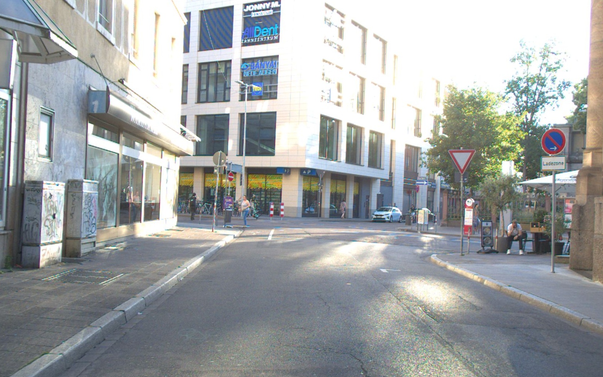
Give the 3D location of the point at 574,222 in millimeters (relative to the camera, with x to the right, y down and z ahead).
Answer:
(6682, 788, 15552)

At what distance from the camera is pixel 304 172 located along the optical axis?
50.9 meters

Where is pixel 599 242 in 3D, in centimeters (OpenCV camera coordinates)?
(608, 106, 1300)

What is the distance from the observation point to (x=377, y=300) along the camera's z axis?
30.9ft

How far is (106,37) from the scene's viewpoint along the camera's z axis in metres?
15.8

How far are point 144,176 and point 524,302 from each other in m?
13.6

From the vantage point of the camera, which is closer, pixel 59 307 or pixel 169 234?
pixel 59 307

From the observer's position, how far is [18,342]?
579 centimetres

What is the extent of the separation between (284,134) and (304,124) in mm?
1922

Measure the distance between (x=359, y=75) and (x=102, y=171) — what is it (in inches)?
1738

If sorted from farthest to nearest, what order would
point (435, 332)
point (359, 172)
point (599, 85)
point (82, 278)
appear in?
point (359, 172) → point (599, 85) → point (82, 278) → point (435, 332)

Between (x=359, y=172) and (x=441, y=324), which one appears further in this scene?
(x=359, y=172)

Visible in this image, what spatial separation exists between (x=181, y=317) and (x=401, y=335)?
2.80m

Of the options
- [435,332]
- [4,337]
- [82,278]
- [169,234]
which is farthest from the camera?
[169,234]

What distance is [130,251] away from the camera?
15037 mm

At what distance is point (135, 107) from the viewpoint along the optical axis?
1683cm

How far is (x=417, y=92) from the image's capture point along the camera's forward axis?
76.5 m

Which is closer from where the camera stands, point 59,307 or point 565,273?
point 59,307

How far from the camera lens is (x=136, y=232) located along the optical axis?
1956 centimetres

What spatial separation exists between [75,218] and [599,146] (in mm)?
12420

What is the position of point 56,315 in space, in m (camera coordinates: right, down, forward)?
(-2.81, 1.38, 7.11)

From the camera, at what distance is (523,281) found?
1215 cm

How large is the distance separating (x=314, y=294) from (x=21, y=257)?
17.5 ft
